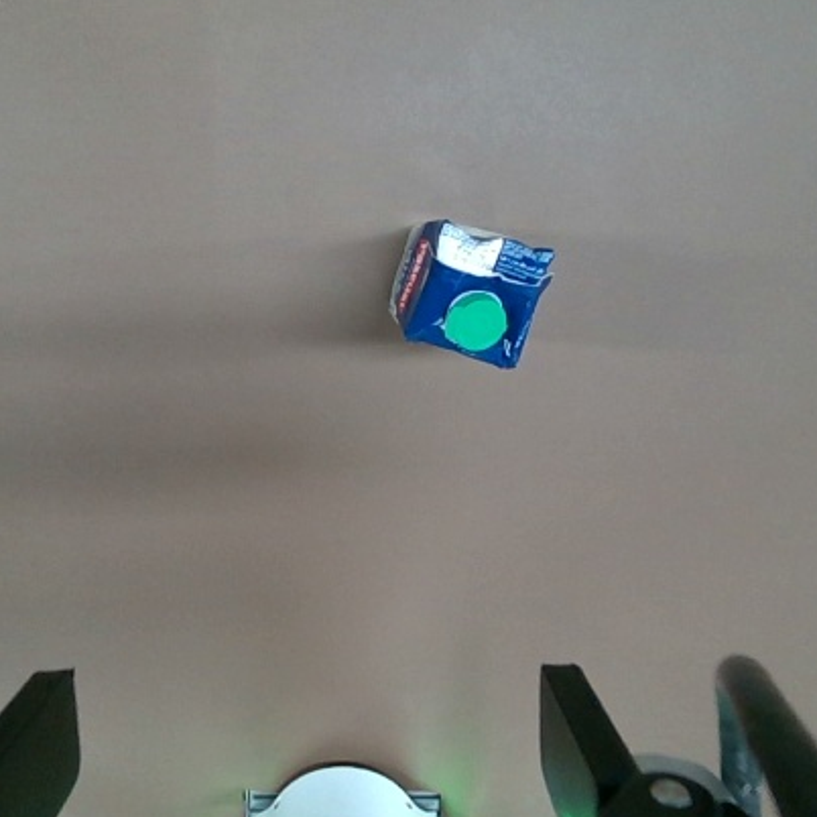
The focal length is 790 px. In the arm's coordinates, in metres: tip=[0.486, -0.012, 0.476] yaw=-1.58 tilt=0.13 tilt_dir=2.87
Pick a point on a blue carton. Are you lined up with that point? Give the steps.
Blue carton: pixel (470, 283)
Spot straight below the gripper: (362, 322)
Error right in the picture ≈ 0.063 m
Error up in the picture ≈ 0.052 m
Picture right, in the arm's axes = (cos(yaw), sin(yaw)) = (cos(-1.58), sin(-1.58)) = (-0.009, -1.000)
Picture up, in the arm's axes = (-sin(yaw), cos(yaw)) = (1.000, -0.009)
Move = error right × picture right + error up × picture up = 0.063 × (-0.009, -1.000) + 0.052 × (1.000, -0.009) = (0.051, -0.063) m
New position = tip + move = (0.486, -0.012) + (0.051, -0.063) = (0.537, -0.075) m
Distance to move = √(0.051² + (-0.063)²) = 0.081 m
Lined up (within 0.02 m)? 0.081 ≥ 0.02, so no
